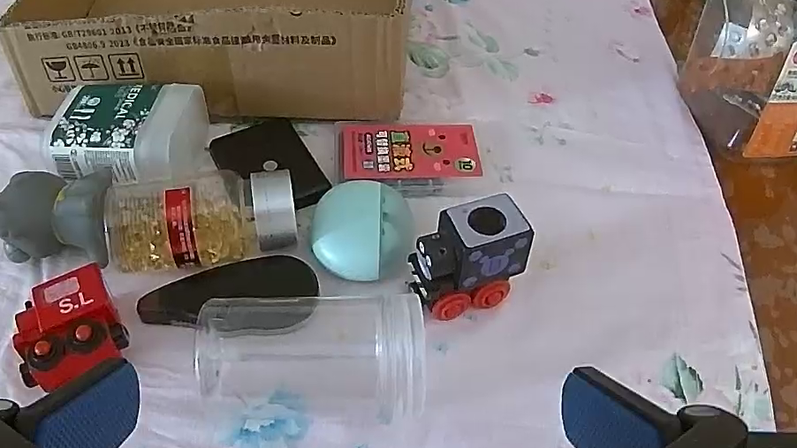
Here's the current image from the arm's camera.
If detections are sorted by top-left-origin y in descending order, which comes first, the red card pack or the black toy engine?
Answer:
The black toy engine.
With y growing downward, would a filter keeping objects whose y is smaller than the y of the red card pack keep the black toy engine?
Answer:
No.
